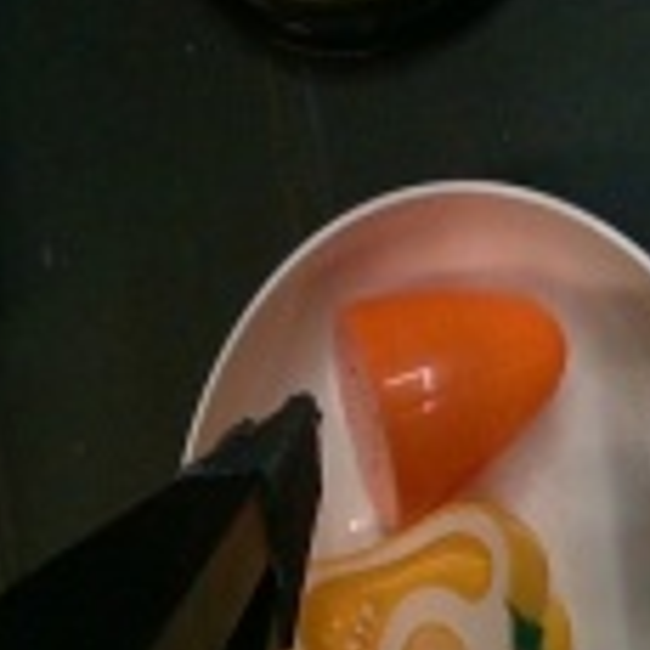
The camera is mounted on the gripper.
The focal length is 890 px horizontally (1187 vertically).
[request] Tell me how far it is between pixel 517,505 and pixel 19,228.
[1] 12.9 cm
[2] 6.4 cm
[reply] 1
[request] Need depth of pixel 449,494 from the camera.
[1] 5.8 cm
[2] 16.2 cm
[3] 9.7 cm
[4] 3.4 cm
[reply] 2
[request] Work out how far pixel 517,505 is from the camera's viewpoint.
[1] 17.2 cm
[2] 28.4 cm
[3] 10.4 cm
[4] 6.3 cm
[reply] 1
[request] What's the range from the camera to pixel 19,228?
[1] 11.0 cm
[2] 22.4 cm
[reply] 2
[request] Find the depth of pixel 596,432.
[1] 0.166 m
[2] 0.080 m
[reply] 1
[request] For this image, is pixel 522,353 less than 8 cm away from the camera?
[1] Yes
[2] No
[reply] 2
